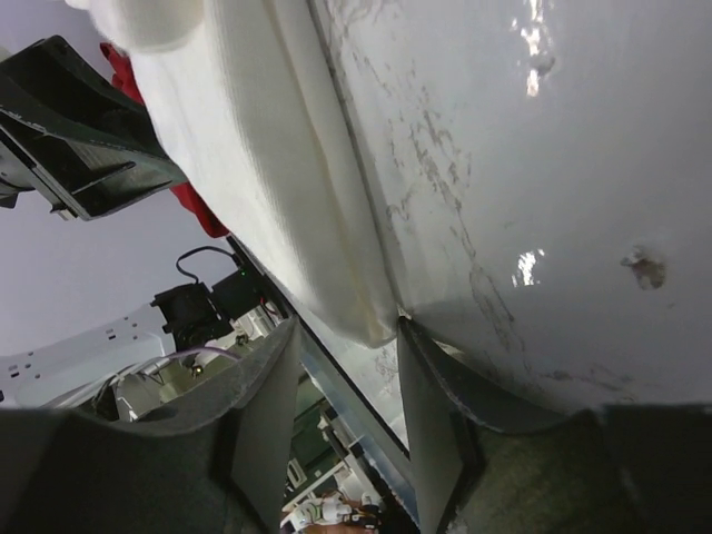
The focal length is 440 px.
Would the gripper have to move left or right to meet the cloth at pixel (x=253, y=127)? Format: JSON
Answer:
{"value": "left"}
